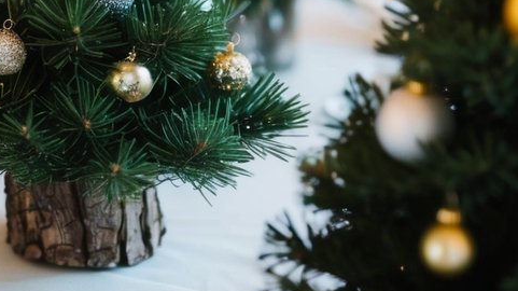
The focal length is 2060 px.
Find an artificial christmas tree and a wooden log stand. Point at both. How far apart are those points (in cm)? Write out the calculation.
Artificial christmas tree: at (81, 7), depth ≈ 93.2 cm
Wooden log stand: at (81, 225), depth ≈ 98.0 cm
Offset in the image plane ≈ 10.7 cm
Depth offset = 98.0 − 93.2 = 4.8 cm
Straight-line distance = √(offset in the image plane² + depth offset²) = √(10.7² + 4.8²) = 11.7 cm
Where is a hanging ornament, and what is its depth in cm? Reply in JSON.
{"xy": [413, 122], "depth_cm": 79.4}
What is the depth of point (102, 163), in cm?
92.2
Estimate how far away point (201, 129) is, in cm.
92.8
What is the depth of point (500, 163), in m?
0.786
